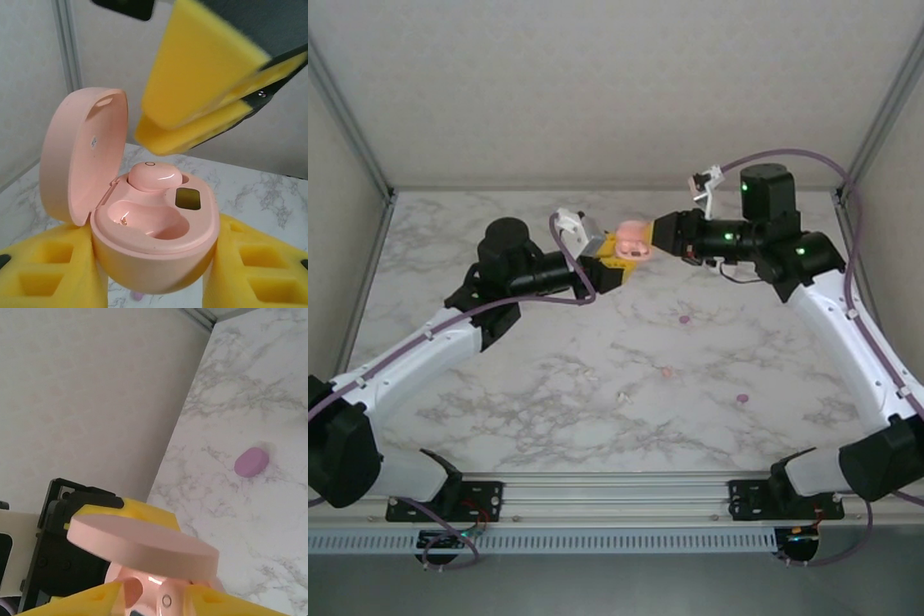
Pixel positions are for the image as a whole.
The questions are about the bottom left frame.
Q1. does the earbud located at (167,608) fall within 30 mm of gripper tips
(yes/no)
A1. yes

